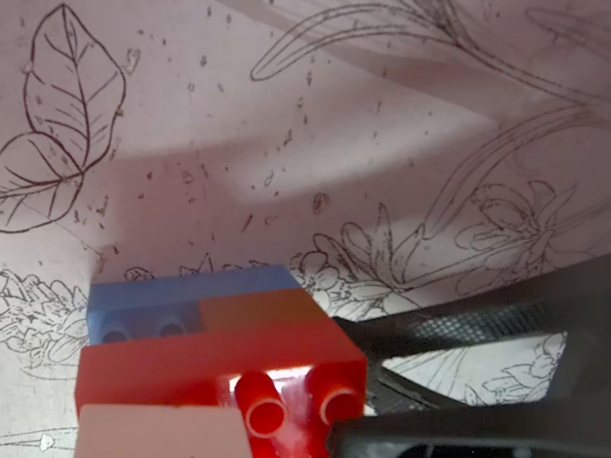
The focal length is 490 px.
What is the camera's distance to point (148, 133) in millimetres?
138

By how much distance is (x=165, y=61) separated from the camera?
135 mm

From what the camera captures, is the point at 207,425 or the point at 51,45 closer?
the point at 207,425

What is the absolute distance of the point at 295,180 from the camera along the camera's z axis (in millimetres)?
158

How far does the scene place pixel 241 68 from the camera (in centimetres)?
14.3

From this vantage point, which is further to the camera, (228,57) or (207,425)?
(228,57)

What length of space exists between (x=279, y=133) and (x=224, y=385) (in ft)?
0.25

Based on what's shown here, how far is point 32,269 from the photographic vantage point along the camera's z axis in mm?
135

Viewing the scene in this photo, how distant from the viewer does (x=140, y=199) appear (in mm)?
142

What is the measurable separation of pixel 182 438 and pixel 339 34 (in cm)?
11.4

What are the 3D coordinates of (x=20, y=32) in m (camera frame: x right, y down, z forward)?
(-0.076, -0.051, 0.119)

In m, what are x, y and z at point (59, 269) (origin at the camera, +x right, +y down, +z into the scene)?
(-0.076, 0.011, 0.138)

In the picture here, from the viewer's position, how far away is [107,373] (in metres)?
0.10

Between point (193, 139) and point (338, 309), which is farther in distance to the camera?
point (338, 309)

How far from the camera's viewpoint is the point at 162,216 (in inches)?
5.73

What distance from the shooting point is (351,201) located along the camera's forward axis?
16.6 cm

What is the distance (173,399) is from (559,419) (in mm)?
71

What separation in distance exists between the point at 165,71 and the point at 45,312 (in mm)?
79

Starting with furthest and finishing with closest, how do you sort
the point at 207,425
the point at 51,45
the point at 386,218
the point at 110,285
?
the point at 386,218
the point at 110,285
the point at 51,45
the point at 207,425

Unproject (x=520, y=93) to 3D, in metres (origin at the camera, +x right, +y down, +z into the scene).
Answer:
(0.062, -0.038, 0.176)

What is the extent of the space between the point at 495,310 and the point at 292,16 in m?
0.09

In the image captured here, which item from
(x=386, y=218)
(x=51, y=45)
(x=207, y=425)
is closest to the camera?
(x=207, y=425)

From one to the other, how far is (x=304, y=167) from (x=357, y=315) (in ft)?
0.17
